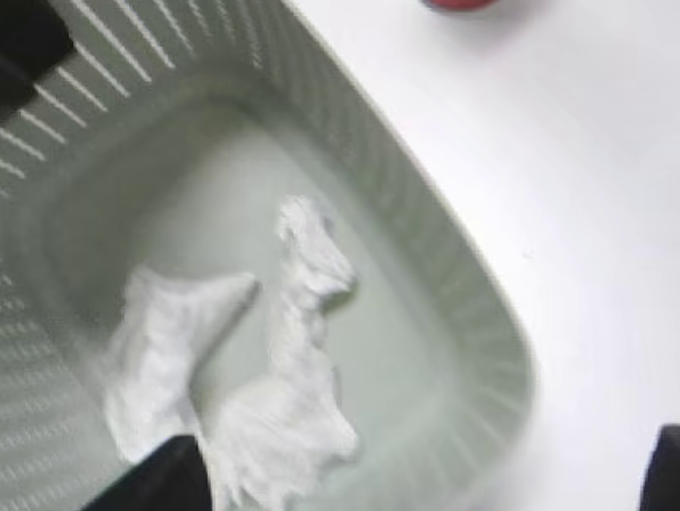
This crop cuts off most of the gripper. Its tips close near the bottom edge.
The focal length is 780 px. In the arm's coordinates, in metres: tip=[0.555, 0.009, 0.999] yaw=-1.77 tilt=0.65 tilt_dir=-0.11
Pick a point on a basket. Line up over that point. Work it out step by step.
Basket: pixel (197, 106)
Going straight down, the gripper lands at: (453, 501)
Gap right in the image ≈ -0.117 m
Gap up in the image ≈ 0.182 m
Image right, in the arm's axes = (cos(yaw), sin(yaw)) = (cos(-1.77), sin(-1.77)) = (-0.198, -0.980)
Image up, in the arm's axes = (-sin(yaw), cos(yaw)) = (0.980, -0.198)
Move = gap right · image right + gap up · image up = -0.117 · (-0.198, -0.980) + 0.182 · (0.980, -0.198) = (0.202, 0.079) m
Target = tip + move = (0.555, 0.009) + (0.202, 0.079) = (0.757, 0.088) m
Distance to move = √(0.202² + 0.079²) = 0.217 m
Lined up already (within 0.02 m)? 0.217 ≥ 0.02, so no
